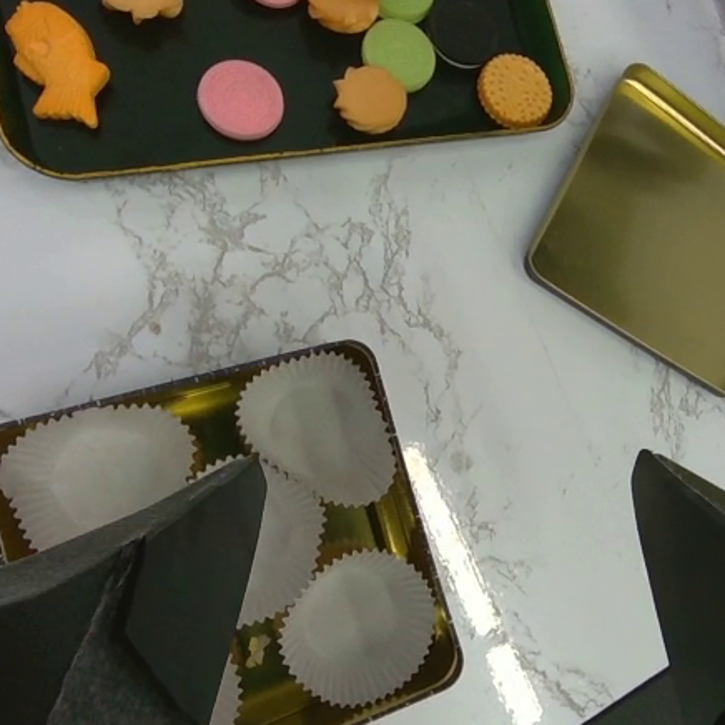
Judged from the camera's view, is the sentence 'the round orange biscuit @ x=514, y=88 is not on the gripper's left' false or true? True.
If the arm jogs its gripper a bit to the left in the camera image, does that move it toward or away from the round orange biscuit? Away from.
